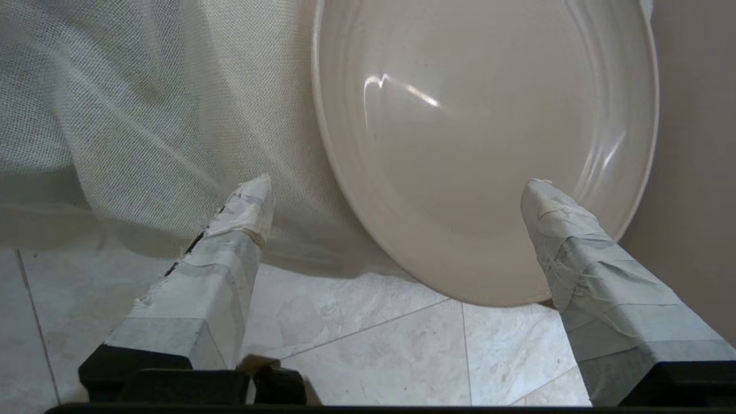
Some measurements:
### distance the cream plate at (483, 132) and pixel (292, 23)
About 10.9 cm

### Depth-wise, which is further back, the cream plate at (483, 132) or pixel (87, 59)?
The cream plate at (483, 132)

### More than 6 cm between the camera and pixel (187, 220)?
Yes

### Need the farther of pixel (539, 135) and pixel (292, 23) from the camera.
Pixel (539, 135)

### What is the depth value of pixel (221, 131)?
About 14.6 cm

